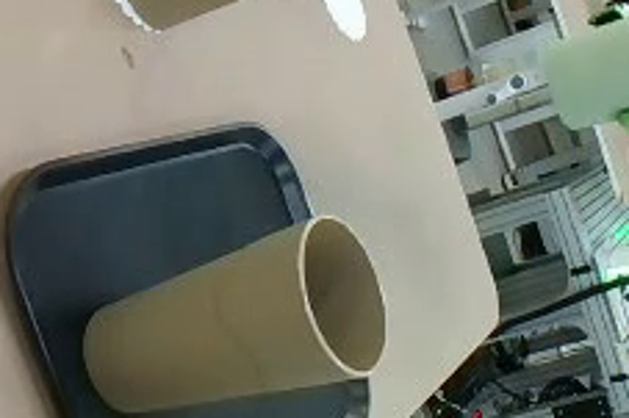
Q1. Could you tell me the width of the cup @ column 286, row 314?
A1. About 7.3 centimeters

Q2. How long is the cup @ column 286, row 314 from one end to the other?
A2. About 17.3 centimeters

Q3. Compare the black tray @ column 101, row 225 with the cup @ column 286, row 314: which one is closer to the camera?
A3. The cup

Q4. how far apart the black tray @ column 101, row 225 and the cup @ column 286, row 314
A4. About 17.8 centimeters

